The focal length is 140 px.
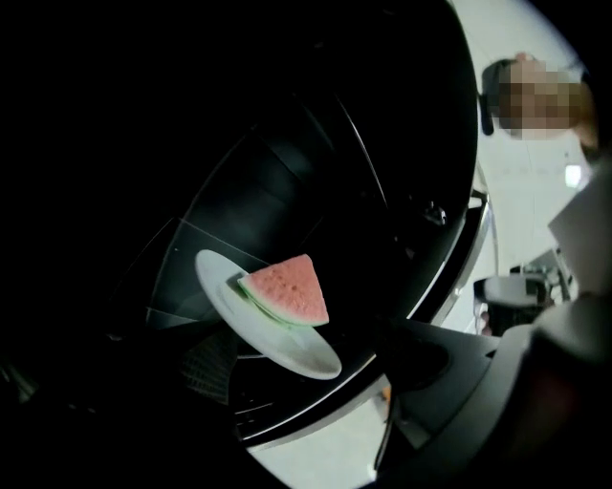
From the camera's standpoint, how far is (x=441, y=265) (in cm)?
19.5

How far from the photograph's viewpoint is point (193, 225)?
0.202 meters

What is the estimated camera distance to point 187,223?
19.4 cm

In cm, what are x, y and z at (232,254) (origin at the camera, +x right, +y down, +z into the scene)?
(-14.9, 2.0, 26.5)

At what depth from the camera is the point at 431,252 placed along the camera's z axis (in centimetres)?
21.5

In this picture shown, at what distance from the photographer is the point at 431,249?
0.711ft

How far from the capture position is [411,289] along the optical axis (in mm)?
214

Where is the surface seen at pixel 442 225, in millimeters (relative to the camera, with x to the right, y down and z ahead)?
(249, -34, 211)

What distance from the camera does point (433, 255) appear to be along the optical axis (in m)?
0.211

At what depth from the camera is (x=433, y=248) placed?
0.214m

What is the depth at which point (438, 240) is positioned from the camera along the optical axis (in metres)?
0.213
